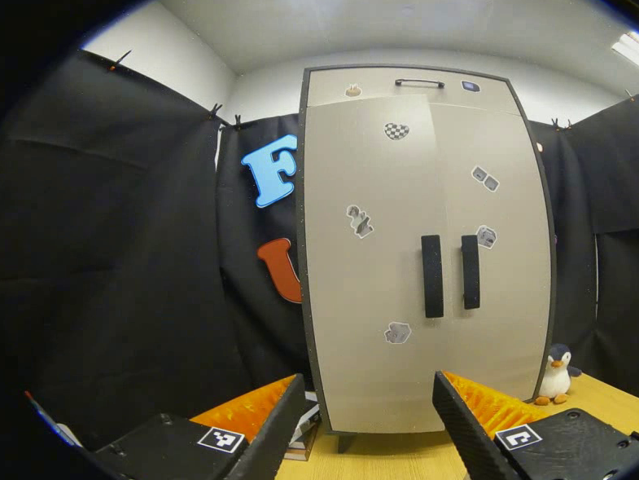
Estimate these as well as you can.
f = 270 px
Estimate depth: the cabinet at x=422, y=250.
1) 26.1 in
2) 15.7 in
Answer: 2) 15.7 in
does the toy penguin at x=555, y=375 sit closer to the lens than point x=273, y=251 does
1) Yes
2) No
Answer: 1) Yes
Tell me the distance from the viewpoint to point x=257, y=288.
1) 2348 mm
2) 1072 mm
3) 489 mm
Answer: 2) 1072 mm
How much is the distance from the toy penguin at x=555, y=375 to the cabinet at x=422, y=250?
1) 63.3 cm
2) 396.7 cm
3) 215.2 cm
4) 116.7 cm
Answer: 1) 63.3 cm
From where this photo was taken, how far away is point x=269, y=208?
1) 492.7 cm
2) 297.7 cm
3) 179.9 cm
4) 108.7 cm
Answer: 4) 108.7 cm
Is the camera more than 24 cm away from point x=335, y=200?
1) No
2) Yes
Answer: 2) Yes
